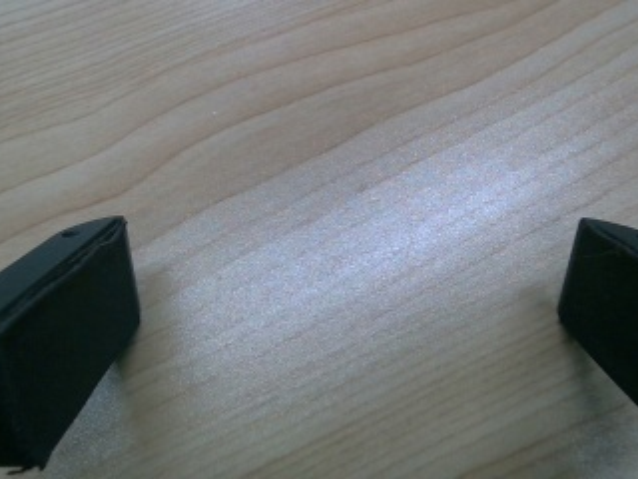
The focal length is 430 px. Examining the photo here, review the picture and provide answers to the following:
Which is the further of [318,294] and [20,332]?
[318,294]

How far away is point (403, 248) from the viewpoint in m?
0.103

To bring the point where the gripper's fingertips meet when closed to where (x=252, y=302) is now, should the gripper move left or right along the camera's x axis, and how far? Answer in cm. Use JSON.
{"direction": "left", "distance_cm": 2.5}

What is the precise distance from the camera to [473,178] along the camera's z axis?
0.111 m

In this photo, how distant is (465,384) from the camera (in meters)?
0.092

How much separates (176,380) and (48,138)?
74 millimetres

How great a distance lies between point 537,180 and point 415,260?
4.0 cm

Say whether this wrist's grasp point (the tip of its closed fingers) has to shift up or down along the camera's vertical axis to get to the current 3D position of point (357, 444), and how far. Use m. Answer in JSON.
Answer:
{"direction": "down", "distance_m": 0.039}

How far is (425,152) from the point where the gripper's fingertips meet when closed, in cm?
3.1

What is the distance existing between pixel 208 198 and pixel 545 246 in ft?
0.272

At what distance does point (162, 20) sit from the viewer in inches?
5.16

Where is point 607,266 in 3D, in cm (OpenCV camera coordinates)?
(4.8, 0.5, 7.2)

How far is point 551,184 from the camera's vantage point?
111 millimetres

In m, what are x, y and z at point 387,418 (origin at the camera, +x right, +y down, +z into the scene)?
(0.014, 0.037, 0.089)

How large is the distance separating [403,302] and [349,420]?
2.8cm

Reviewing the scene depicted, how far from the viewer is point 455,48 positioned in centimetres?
12.8

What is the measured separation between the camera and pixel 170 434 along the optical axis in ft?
0.286

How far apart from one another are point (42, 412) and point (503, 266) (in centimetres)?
9.4

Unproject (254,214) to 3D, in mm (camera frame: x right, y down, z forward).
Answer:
(-16, -6, 106)

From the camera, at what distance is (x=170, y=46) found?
0.127m

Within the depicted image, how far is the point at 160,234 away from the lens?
0.341ft

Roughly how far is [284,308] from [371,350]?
21 millimetres

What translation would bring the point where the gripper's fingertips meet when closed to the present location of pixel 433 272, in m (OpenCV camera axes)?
(0.016, 0.006, -0.011)

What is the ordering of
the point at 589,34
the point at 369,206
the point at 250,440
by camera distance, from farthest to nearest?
the point at 589,34 > the point at 369,206 > the point at 250,440

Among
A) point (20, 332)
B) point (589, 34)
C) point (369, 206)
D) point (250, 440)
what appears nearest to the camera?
point (20, 332)

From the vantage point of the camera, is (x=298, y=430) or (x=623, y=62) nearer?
(x=298, y=430)

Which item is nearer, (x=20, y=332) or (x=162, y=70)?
(x=20, y=332)
